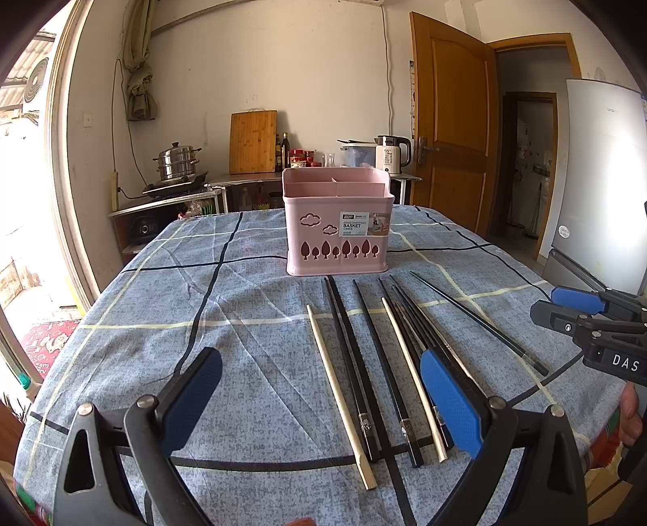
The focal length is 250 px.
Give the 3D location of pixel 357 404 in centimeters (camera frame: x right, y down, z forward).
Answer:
(2.8, 9.5, 16.9)

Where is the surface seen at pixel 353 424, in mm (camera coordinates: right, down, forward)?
(23, 103, 153)

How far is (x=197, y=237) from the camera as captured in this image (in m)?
0.483

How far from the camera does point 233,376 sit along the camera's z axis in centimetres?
19.0

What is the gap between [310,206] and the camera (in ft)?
0.987

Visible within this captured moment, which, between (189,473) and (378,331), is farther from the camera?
(378,331)

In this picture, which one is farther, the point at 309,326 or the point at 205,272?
the point at 205,272

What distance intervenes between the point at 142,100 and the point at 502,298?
202.8 centimetres

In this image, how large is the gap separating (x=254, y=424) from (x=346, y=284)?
0.681ft

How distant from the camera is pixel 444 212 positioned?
5.064ft

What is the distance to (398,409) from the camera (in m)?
0.162

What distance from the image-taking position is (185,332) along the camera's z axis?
232 mm

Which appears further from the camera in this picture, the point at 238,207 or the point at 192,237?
the point at 238,207

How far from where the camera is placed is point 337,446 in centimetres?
13.9

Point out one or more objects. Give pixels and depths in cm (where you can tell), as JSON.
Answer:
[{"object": "fridge", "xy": [599, 182]}, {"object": "blue checked cloth", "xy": [162, 324], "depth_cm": 24.0}, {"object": "pink utensil basket", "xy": [338, 231], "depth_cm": 32.1}]

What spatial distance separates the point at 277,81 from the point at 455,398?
6.007ft

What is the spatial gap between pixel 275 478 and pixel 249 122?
172.4 cm

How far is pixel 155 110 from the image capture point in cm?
114.5
